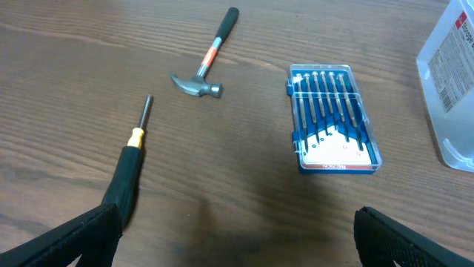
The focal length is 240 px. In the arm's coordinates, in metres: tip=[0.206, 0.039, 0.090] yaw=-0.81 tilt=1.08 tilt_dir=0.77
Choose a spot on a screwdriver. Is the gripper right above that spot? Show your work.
Screwdriver: pixel (119, 196)
Going straight down, the gripper lands at: (239, 259)
Error right in the image: about -0.097 m
Error up in the image: about 0.043 m
Image right, in the arm's axes = (cos(yaw), sin(yaw)) = (cos(-0.81), sin(-0.81)) = (0.689, -0.724)
Image up, in the arm's axes = (-sin(yaw), cos(yaw)) = (0.724, 0.689)
Move = error right * image right + error up * image up = -0.097 * (0.689, -0.724) + 0.043 * (0.724, 0.689) = (-0.036, 0.100) m
New position = tip + move = (0.206, 0.039) + (-0.036, 0.100) = (0.170, 0.139) m
Length of the move = sqrt((-0.036)^2 + 0.100^2) = 0.106 m
Lined up (within 0.02 m)? 0.106 >= 0.02, so no
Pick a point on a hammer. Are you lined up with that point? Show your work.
Hammer: pixel (195, 87)
Going straight down, the gripper lands at: (239, 259)
Error right in the image: about -0.050 m
Error up in the image: about 0.169 m
Image right, in the arm's axes = (cos(yaw), sin(yaw)) = (cos(-0.81), sin(-0.81)) = (0.689, -0.724)
Image up, in the arm's axes = (-sin(yaw), cos(yaw)) = (0.724, 0.689)
Move = error right * image right + error up * image up = -0.050 * (0.689, -0.724) + 0.169 * (0.724, 0.689) = (0.088, 0.153) m
New position = tip + move = (0.206, 0.039) + (0.088, 0.153) = (0.294, 0.192) m
Length of the move = sqrt(0.088^2 + 0.153^2) = 0.177 m
Lined up (within 0.02 m)? 0.177 >= 0.02, so no
